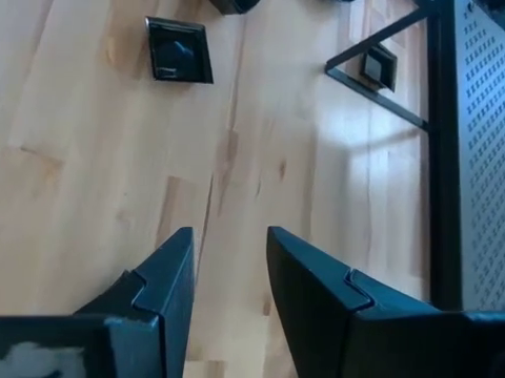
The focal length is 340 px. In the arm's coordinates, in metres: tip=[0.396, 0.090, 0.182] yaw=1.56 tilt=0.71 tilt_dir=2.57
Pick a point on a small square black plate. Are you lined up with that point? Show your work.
Small square black plate: at (178, 38)
Spot straight below the gripper: (120, 256)
Error right in the picture ≈ 0.040 m
Error up in the picture ≈ 0.205 m
Picture right, in the arm's axes = (cos(yaw), sin(yaw)) = (cos(1.56), sin(1.56)) = (0.011, 1.000)
Picture up, in the arm's axes = (-sin(yaw), cos(yaw)) = (-1.000, 0.011)
Move = error right · picture right + error up · picture up = 0.040 · (0.011, 1.000) + 0.205 · (-1.000, 0.011) = (-0.205, 0.042) m
Goal = tip + move = (0.396, 0.090) + (-0.205, 0.042) = (0.191, 0.132) m
Distance to move = √((-0.205)² + 0.042²) = 0.209 m
Lined up (within 0.02 m)? 0.209 ≥ 0.02, so no
